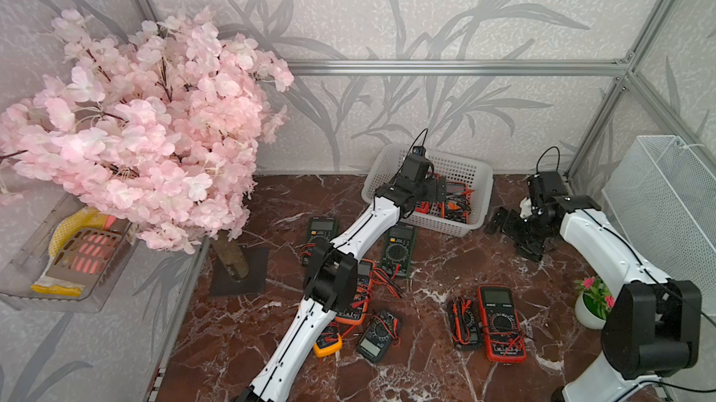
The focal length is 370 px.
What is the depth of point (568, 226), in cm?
62.3
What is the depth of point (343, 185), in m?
1.22
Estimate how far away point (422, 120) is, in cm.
112.3
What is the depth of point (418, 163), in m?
0.85
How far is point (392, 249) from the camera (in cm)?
101.8
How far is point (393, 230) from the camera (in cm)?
106.3
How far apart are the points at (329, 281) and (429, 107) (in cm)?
62.4
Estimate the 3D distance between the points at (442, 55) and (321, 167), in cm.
54.2
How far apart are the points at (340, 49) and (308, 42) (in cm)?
8.1
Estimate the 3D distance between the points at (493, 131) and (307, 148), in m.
0.60
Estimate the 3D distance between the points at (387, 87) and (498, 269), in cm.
59.6
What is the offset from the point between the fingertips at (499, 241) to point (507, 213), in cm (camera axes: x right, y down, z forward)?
-0.7, -7.1, -7.8
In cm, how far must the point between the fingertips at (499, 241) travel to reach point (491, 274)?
13.3
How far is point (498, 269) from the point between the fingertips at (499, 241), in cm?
13.5
